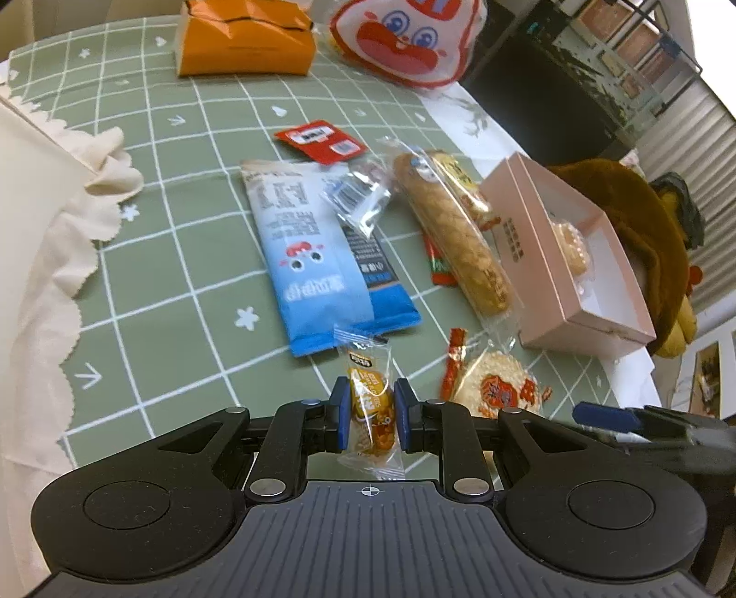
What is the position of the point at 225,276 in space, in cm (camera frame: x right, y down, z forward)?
(-8.4, -1.3, 19.3)

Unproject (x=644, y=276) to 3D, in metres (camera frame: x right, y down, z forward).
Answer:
(0.599, -0.051, 0.570)

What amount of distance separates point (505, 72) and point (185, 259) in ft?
7.637

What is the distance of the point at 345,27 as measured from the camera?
0.350 m

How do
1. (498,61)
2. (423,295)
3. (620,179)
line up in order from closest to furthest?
(423,295) → (620,179) → (498,61)

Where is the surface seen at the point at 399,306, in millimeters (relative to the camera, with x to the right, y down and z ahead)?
(20, 5, 224)

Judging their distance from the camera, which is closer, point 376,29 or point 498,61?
point 376,29

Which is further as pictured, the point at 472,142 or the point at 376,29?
the point at 472,142

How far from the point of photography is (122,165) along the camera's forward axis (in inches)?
7.17

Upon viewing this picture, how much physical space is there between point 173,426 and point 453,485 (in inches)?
5.64

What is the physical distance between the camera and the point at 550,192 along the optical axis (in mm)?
364

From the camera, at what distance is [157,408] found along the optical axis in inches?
5.66

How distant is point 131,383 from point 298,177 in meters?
0.174

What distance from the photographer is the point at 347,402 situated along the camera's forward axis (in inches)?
4.81

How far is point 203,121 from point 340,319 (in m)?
0.209

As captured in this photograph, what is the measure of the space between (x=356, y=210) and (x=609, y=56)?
229.4 cm

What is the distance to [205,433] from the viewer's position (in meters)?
0.079

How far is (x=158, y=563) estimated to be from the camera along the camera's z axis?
0.034m

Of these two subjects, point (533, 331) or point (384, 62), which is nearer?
point (533, 331)

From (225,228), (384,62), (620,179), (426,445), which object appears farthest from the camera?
(620,179)

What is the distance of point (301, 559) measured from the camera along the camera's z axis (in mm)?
42

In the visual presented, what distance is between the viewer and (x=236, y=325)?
0.602 feet

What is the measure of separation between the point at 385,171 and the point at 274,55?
19.1cm
